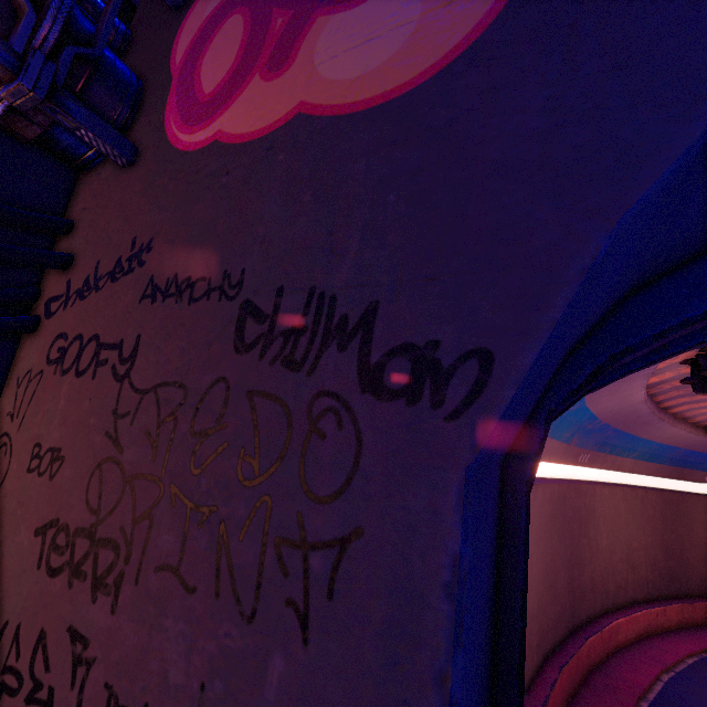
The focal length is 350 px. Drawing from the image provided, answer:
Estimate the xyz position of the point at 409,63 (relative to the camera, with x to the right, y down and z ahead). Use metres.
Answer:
(0.38, -1.95, 2.38)

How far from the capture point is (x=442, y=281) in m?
1.88

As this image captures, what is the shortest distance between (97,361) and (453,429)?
9.85 feet

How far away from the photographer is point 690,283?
352 cm

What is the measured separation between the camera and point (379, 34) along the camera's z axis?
8.45ft

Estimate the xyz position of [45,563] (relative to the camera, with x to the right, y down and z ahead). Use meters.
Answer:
(-2.30, 1.57, 2.64)

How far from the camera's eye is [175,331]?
8.84 feet

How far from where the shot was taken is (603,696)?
13.5 metres

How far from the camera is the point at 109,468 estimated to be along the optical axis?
2613 mm

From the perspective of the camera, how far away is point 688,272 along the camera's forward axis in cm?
355

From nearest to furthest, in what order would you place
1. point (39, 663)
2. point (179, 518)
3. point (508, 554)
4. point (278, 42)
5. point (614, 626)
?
1. point (179, 518)
2. point (39, 663)
3. point (278, 42)
4. point (508, 554)
5. point (614, 626)

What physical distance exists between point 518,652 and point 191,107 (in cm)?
611

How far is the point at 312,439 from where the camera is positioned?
197cm

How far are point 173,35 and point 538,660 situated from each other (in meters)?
18.6

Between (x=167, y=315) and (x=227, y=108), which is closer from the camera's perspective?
(x=167, y=315)

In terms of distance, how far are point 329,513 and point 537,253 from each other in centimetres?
165

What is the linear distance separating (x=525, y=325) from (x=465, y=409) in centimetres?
48

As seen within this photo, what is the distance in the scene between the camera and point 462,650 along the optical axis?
1.46 metres

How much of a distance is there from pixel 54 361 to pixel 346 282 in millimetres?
3050

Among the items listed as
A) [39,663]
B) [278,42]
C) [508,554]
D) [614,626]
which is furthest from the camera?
[614,626]

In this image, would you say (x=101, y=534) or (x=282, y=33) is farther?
(x=282, y=33)

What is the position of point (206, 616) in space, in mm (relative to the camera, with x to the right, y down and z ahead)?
(-819, 1464, 1964)
